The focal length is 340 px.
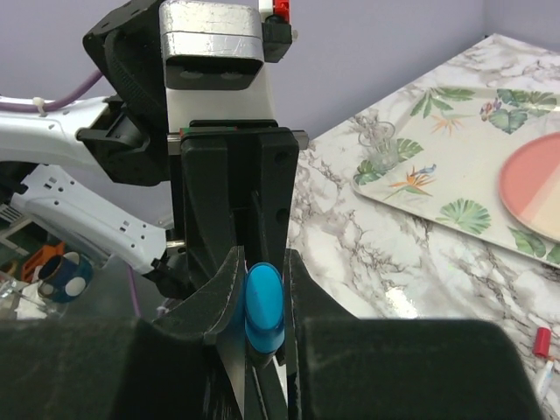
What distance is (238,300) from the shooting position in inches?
3.64

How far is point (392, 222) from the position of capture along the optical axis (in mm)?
556

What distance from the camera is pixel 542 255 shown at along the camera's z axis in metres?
0.43

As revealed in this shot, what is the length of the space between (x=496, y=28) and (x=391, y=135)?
373 millimetres

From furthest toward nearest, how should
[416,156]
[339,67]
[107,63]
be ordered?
[339,67] → [416,156] → [107,63]

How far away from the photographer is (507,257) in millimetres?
447

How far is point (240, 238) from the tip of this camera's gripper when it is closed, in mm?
68

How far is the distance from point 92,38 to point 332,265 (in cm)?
44.1

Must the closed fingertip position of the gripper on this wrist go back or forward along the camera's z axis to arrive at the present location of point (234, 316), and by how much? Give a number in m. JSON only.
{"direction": "back", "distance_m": 0.063}

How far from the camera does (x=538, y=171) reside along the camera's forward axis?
48.4 cm

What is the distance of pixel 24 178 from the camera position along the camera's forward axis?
0.41 m

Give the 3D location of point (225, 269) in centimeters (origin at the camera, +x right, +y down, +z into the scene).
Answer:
(-1.9, 1.9, 11.4)

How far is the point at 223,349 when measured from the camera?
0.234 ft

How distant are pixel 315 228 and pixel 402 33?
474 mm

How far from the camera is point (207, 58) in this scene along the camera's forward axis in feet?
0.45

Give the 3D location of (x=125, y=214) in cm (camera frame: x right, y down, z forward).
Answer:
(-22.4, 0.4, 48.8)

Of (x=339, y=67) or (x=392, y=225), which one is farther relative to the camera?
(x=339, y=67)

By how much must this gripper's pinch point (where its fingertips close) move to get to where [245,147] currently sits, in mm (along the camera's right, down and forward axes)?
(-14, -54, 33)

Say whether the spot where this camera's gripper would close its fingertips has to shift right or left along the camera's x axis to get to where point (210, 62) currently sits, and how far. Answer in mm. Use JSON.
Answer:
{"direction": "left", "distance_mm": 24}

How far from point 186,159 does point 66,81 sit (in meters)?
0.57

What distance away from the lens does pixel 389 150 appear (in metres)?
0.65

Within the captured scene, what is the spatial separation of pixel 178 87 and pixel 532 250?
47.0 cm

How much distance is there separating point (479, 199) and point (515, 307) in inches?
6.61

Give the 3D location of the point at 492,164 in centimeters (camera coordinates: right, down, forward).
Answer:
(33.1, -7.5, 53.7)

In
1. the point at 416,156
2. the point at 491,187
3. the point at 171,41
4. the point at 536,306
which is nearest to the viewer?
the point at 171,41

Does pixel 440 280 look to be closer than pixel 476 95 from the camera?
Yes

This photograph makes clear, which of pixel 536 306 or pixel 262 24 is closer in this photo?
pixel 262 24
